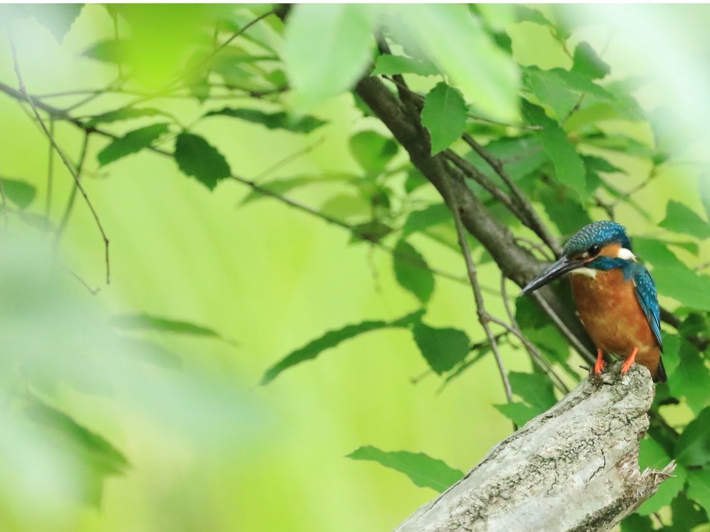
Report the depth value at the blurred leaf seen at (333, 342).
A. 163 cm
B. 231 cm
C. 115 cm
C
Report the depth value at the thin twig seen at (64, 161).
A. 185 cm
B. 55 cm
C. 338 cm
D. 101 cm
D
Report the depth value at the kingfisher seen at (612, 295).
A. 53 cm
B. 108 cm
B
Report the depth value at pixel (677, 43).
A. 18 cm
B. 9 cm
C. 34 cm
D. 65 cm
D
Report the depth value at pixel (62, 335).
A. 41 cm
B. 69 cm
B
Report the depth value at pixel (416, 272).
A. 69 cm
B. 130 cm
B
